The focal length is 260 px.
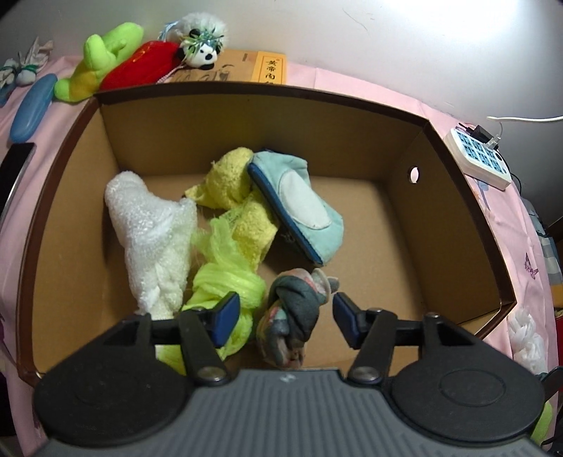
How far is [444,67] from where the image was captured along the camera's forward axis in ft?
1.316

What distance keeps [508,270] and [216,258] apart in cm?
41.2

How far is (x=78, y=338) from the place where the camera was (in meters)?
0.127

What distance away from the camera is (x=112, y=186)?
0.187m

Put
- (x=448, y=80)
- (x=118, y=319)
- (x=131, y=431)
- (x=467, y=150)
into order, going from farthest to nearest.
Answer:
1. (x=448, y=80)
2. (x=467, y=150)
3. (x=118, y=319)
4. (x=131, y=431)

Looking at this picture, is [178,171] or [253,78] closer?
[178,171]

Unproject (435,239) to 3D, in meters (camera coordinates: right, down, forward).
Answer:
(0.148, 0.006, 0.239)

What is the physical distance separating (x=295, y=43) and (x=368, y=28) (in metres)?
0.144

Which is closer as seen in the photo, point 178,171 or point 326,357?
point 326,357

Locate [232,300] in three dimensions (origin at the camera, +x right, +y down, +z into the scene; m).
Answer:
(-0.029, 0.034, 0.127)

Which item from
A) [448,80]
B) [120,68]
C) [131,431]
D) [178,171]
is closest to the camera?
[131,431]

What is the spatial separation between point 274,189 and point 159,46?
0.341 meters

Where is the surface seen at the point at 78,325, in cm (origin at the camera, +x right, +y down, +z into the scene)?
(-14.7, 6.4, 12.9)

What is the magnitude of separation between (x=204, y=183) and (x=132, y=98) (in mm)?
107

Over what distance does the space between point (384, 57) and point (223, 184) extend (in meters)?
0.438

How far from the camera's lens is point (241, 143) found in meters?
0.235

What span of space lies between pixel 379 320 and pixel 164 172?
242 millimetres

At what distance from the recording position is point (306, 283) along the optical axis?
147mm

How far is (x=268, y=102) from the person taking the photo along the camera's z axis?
199 millimetres

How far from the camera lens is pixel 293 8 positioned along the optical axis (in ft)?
1.100

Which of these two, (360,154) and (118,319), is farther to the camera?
(360,154)

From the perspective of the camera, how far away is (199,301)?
0.552ft

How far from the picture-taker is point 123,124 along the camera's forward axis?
179 mm
